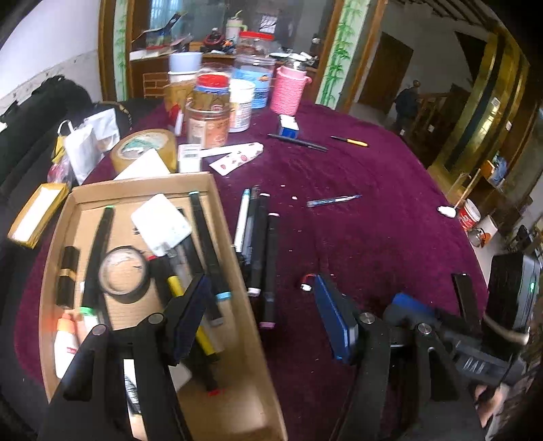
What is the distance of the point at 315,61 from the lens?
0.97m

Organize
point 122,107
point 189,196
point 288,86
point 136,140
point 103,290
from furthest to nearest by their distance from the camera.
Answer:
point 122,107
point 288,86
point 136,140
point 189,196
point 103,290

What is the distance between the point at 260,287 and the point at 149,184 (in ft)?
0.60

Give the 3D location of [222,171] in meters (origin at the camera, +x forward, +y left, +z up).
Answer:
(0.328, 0.063, 0.083)

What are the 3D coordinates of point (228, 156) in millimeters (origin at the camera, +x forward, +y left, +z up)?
(346, 57, 114)

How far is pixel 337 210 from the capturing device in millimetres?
321

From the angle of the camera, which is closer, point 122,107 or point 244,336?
point 244,336

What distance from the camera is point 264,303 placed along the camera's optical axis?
0.20 meters

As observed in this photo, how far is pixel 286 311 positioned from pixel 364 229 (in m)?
0.19

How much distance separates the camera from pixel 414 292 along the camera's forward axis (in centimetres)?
24.3

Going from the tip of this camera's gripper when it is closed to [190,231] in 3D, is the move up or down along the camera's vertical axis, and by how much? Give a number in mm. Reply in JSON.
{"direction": "up", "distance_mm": 25}

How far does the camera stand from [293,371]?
0.17m

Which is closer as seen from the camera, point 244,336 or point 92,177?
point 244,336

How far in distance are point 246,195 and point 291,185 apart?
3.36 inches

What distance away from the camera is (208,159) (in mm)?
345

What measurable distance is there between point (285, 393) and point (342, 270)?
16.5cm

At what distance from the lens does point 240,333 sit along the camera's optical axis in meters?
0.17

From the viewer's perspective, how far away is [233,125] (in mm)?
404

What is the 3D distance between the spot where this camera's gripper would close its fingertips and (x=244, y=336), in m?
0.07

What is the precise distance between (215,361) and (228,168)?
0.913 feet

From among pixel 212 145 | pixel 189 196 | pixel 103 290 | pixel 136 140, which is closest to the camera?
pixel 103 290

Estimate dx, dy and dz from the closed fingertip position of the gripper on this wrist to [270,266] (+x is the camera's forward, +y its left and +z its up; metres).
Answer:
(0.092, -0.010, -0.012)

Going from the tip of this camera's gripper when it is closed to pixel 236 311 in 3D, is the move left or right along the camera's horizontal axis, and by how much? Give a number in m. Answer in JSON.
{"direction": "left", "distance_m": 0.023}

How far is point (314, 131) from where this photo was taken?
50.2 centimetres

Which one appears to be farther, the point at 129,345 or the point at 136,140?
the point at 136,140

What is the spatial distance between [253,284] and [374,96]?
5195mm

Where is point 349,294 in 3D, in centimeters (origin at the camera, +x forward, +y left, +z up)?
(22.9, -10.7, -8.7)
